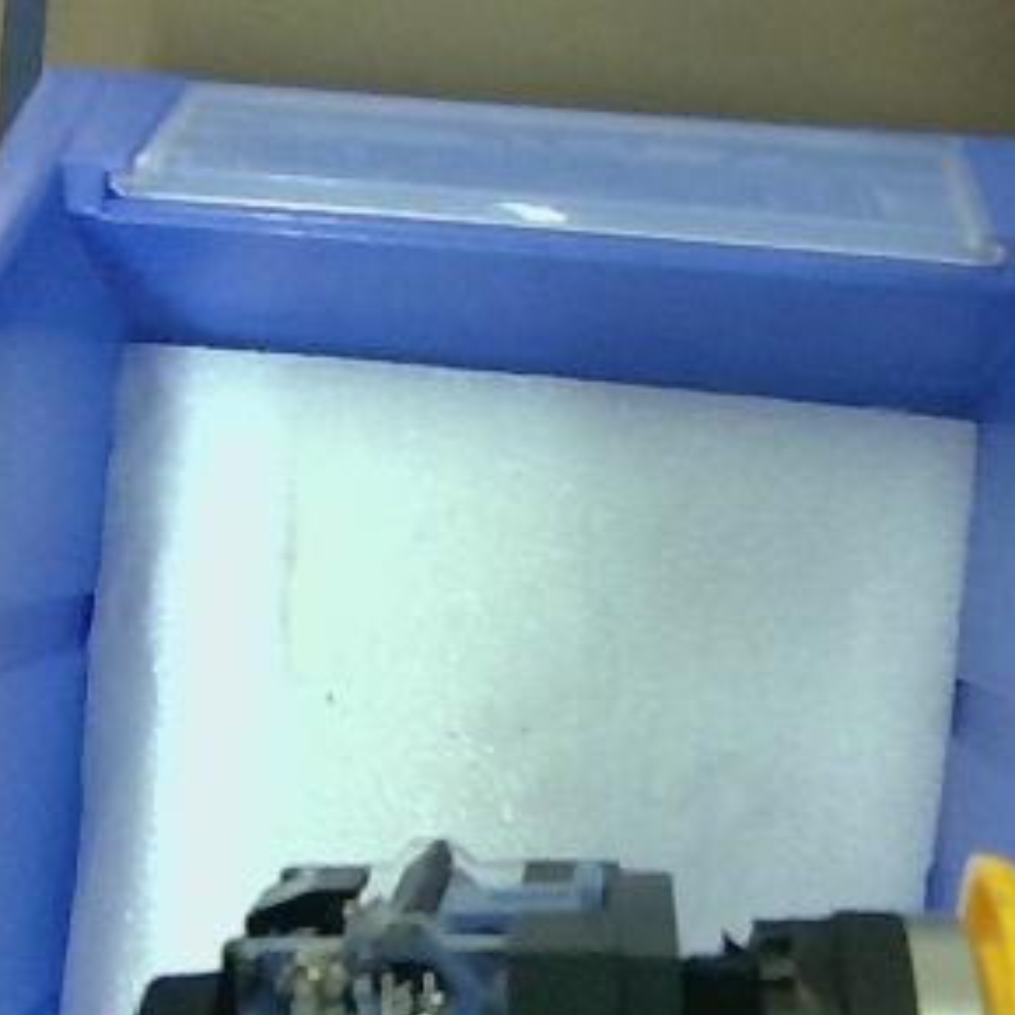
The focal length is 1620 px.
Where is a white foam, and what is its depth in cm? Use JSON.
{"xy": [505, 614], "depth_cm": 32.3}
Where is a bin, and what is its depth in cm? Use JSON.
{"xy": [799, 264], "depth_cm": 28.7}
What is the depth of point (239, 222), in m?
0.292
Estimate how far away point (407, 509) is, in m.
0.326
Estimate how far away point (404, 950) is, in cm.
14.1
